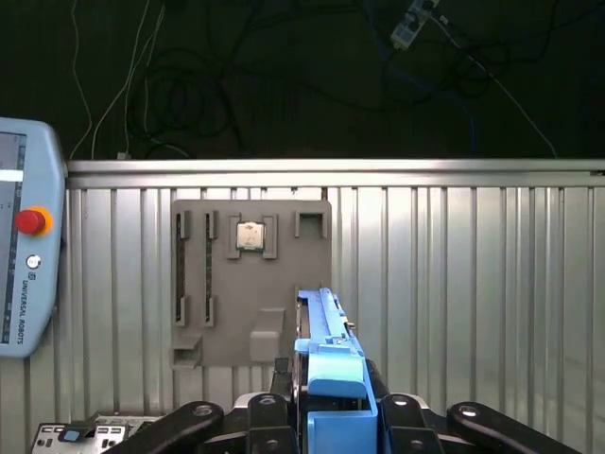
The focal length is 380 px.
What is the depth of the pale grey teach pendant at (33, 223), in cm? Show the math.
Real size ≈ 28.7 cm
Opposite edges: (33, 121), (33, 352)
Apparent size = 352 - 121 = 231 px
Depth = focal length × real size / apparent size = 380 × 28.7 / 231 = 47.2 cm
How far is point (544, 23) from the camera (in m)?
1.32
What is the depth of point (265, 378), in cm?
49.7
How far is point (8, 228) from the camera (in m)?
0.46
